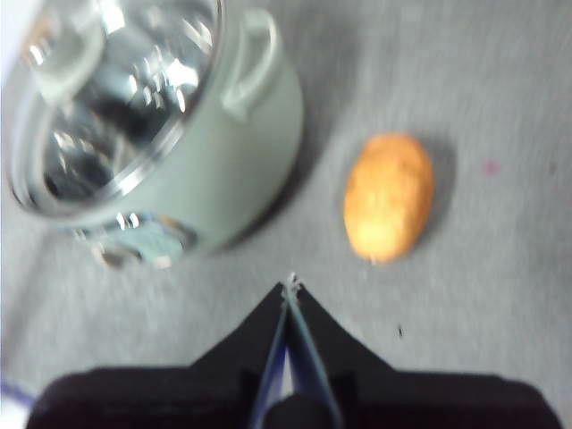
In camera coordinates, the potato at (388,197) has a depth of 261 mm.
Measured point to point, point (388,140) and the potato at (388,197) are 47 mm apart.
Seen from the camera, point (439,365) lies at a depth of 263 mm.
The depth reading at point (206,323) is 367 mm.
